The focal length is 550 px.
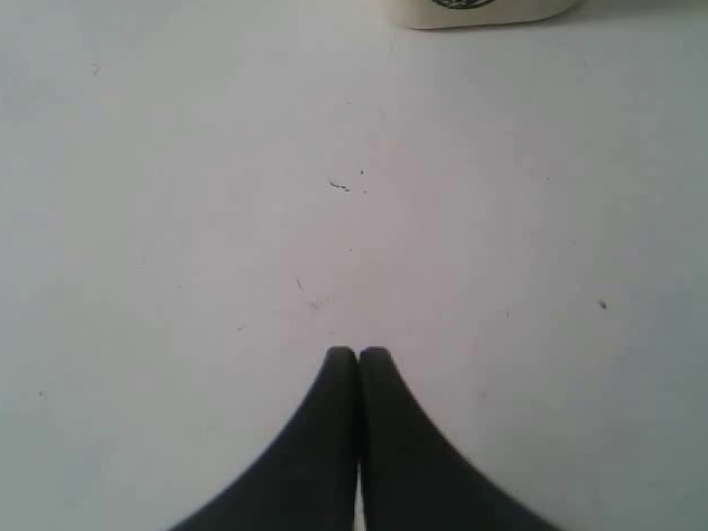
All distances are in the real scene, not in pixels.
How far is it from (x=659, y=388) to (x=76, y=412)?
237 mm

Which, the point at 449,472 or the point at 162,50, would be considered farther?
the point at 162,50

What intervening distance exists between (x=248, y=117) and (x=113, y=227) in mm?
114

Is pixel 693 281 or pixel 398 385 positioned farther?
pixel 693 281

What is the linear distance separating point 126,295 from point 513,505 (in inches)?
9.92

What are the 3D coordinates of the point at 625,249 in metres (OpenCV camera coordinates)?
(0.125, -0.008, 0.258)

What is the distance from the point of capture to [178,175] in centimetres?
33.4

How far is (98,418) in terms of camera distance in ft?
0.782

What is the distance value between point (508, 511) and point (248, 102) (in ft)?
1.151

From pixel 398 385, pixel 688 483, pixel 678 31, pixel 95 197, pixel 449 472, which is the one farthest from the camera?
pixel 678 31

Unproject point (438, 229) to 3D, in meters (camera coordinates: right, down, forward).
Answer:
(0.043, -0.019, 0.280)

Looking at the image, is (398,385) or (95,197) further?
(95,197)

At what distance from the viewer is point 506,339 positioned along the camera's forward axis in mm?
236

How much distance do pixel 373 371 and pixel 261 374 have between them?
5.78 inches

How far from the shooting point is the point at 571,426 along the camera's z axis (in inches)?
8.29

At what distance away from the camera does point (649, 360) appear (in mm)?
223

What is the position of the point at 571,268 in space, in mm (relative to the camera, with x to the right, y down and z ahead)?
(100, 1, 255)

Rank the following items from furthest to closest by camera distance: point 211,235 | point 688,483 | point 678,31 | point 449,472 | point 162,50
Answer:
1. point 162,50
2. point 678,31
3. point 211,235
4. point 688,483
5. point 449,472

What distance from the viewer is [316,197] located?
0.306 meters

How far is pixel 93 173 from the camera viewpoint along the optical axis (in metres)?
0.345

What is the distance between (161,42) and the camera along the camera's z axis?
1.451ft

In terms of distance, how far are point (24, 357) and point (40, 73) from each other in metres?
0.277

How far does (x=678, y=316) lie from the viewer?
23.3 cm
